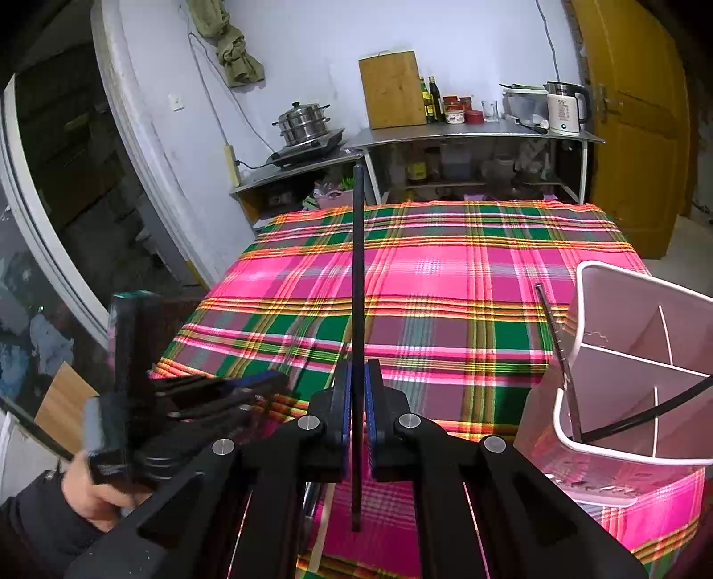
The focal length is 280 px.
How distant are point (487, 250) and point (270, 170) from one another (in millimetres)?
1247

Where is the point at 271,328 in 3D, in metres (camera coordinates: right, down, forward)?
(-0.109, 0.039, 0.349)

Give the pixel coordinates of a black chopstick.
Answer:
(358,285)

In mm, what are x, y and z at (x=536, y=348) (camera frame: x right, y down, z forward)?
(179, 49, 224)

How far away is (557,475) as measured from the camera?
10.9 centimetres

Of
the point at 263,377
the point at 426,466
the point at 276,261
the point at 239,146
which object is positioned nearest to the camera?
the point at 426,466

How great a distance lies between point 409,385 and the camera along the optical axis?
0.242 meters

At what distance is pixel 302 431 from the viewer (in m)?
0.074

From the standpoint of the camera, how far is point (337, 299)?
0.355m

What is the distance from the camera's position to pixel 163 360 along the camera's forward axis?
0.363 m

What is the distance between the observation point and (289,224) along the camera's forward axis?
0.600 metres

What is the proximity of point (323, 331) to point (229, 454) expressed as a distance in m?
0.259

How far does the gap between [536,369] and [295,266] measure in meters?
0.381

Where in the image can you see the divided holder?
[633, 383]

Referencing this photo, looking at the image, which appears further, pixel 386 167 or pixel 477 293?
pixel 386 167

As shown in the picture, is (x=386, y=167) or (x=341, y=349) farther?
(x=386, y=167)

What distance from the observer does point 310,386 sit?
0.893ft

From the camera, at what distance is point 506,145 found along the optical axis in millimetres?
1109

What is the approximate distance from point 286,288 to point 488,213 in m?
0.364
